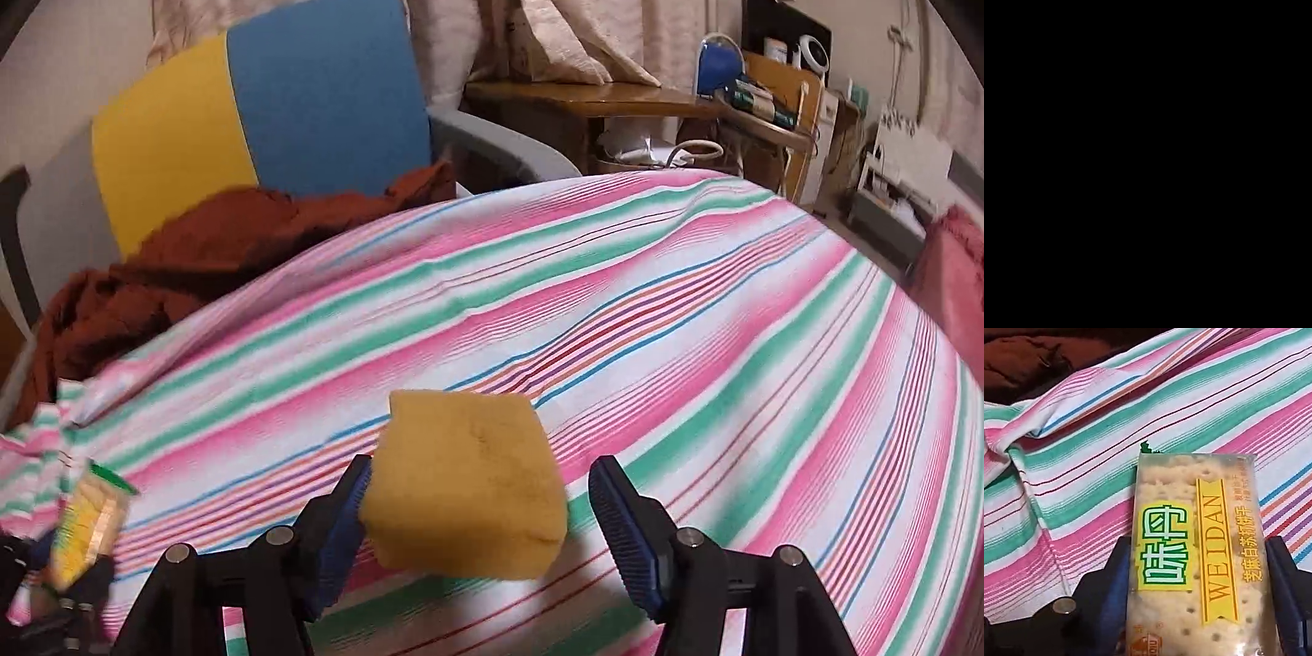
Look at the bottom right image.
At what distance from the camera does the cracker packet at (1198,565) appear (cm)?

approx. 10.1cm

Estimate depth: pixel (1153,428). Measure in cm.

approx. 17.7cm

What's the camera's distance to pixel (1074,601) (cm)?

approx. 8.1cm

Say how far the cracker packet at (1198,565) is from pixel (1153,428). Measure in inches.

approx. 3.8in

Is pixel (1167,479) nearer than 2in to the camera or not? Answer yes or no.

no

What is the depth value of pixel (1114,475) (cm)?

approx. 16.1cm

